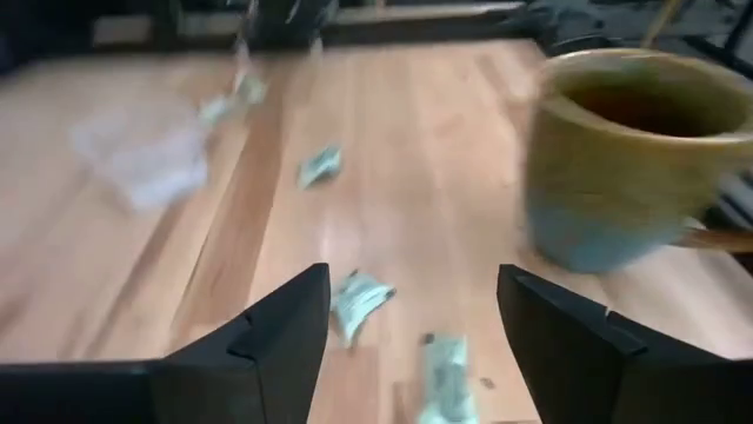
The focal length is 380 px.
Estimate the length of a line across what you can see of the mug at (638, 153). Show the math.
True size ≈ 12.2 cm
Edges: (638, 50), (638, 256)
Size in pixels = 256 - 50 = 206 px
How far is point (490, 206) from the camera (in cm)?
30.1
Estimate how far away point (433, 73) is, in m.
0.492
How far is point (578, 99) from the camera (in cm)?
22.9
